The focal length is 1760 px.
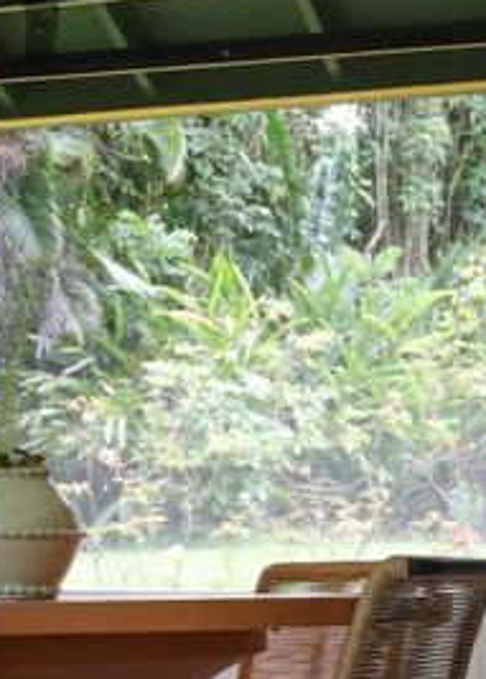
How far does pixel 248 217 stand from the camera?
16.2ft

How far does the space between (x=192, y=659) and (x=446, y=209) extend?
87.2 inches

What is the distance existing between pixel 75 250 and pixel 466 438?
4.14 feet

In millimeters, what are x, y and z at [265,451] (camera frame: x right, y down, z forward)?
(62, 306, 4800)

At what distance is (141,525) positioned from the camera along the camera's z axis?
488 cm

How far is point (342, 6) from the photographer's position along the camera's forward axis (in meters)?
4.94

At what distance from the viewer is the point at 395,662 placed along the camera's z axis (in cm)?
276

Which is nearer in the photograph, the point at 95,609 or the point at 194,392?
the point at 95,609

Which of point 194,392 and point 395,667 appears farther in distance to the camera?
point 194,392

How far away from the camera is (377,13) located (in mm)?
4890

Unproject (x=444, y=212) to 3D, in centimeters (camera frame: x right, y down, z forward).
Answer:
(54, -34, 474)

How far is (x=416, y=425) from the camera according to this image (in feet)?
15.3

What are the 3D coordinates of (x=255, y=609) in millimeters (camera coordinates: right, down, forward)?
(19, 405, 2621)

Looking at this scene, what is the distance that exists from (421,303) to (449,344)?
137 millimetres

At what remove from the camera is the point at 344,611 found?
2762 mm

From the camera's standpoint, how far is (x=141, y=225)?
5006 millimetres

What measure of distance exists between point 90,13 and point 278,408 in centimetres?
130

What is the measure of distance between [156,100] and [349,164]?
0.60 metres

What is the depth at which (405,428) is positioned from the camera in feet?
15.3

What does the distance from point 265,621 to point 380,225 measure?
2330 mm
